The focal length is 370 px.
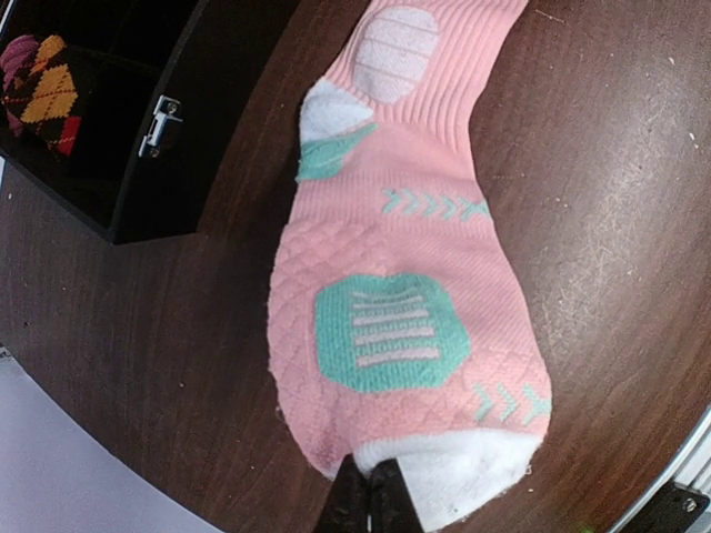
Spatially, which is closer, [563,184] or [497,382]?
[497,382]

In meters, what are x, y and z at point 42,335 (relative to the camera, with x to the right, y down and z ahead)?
(-0.346, 0.062, 0.296)

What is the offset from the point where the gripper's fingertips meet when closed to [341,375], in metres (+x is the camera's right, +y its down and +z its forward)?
(-0.008, -0.025, 0.011)

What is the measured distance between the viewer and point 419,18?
0.546 ft

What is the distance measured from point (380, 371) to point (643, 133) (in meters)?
0.210

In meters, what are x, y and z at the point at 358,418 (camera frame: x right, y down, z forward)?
(-0.002, 0.037, 0.095)

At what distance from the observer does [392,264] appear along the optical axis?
0.131m

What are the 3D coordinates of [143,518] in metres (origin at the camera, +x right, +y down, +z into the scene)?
(-0.235, 0.255, 0.293)

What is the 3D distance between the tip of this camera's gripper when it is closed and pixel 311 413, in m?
0.024

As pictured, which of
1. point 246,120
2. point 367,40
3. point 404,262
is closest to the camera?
point 404,262

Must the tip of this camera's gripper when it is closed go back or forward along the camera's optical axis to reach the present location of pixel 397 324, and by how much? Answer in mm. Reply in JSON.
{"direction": "forward", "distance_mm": 18}

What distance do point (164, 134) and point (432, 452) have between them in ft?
0.556

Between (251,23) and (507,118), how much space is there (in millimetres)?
152

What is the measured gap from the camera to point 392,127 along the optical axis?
0.182 m

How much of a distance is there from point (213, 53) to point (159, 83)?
35 millimetres

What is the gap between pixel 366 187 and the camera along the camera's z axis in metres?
0.158

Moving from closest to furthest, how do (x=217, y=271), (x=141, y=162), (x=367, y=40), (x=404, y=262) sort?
1. (x=404, y=262)
2. (x=141, y=162)
3. (x=367, y=40)
4. (x=217, y=271)

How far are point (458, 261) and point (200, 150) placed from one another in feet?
0.515

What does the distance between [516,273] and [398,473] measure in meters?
0.153

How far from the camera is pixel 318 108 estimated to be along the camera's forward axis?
190 mm

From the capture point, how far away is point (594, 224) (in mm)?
187

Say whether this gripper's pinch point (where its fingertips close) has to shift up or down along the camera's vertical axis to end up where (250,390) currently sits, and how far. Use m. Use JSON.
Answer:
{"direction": "down", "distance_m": 0.027}

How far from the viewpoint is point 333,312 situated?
11.7cm

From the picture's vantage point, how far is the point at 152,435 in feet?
0.923

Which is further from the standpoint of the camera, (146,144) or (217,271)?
(217,271)

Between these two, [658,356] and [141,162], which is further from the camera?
[658,356]

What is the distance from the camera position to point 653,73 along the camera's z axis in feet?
0.527
